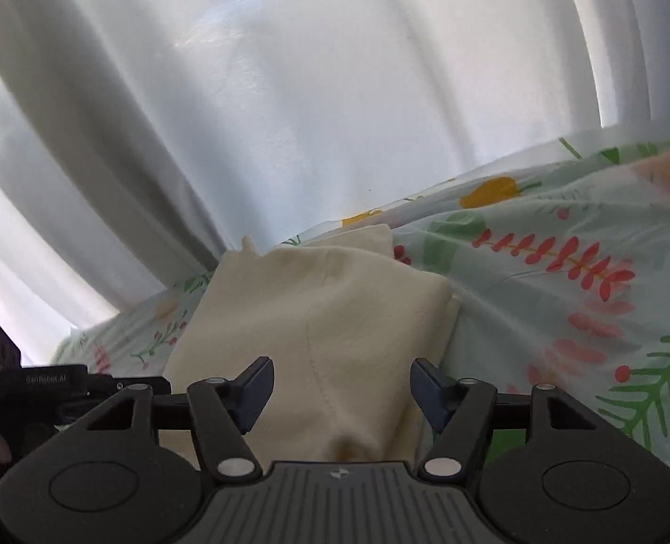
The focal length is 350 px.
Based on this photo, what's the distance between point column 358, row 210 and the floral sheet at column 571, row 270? Roughly 0.29 m
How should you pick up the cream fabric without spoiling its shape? Close the gripper gently on several layers at once and lift slowly so that the fabric doesn't unfold.
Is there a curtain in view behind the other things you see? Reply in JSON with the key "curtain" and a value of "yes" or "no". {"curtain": "yes"}
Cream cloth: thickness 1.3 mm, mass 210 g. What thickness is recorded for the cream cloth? The cream cloth's recorded thickness is 1.3 mm.
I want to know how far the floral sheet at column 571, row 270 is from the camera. Roughly 0.21 m
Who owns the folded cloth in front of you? I can't tell from the photo who owns the folded cloth.
